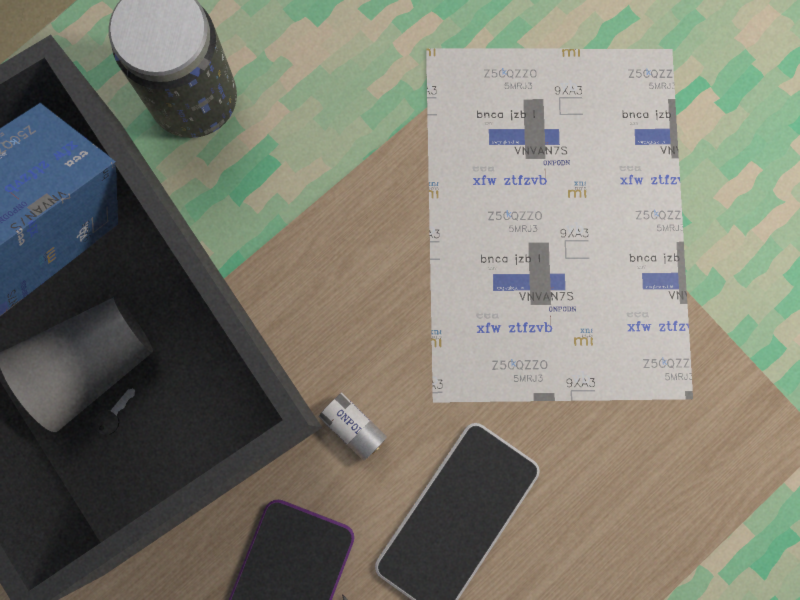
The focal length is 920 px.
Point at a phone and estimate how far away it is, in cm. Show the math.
Location: (457, 517)
Edge pixels: (421, 495), (493, 543)
Apparent span = √((493 - 421)² + (543 - 495)²) = 87 px
Actual span ≈ 6.7 cm
Distance = focal length · actual span / apparent span = 920 · 6.7 / 87 = 70.9 cm
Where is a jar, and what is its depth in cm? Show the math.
Location: (174, 64)
Edge pixels: (128, 80), (221, 46)
Apparent span = √((221 - 128)² + (80 - 46)²) = 99 px
Actual span ≈ 7.0 cm
Distance = focal length · actual span / apparent span = 920 · 7.0 / 99 = 65.1 cm
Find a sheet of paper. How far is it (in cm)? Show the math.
Location: (556, 226)
Edge pixels: (556, 49), (562, 400)
Apparent span = √((562 - 556)² + (400 - 49)²) = 351 px
Actual span ≈ 29.6 cm
Distance = focal length · actual span / apparent span = 920 · 29.6 / 351 = 77.6 cm
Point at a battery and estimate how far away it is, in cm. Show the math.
Location: (352, 426)
Edge pixels: (329, 404), (376, 450)
Apparent span = √((376 - 329)² + (450 - 404)²) = 66 px
Actual span ≈ 5.0 cm
Distance = focal length · actual span / apparent span = 920 · 5.0 / 66 = 69.7 cm
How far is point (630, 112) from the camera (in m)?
0.774
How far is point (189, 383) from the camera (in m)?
0.726
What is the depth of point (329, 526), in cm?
70.9
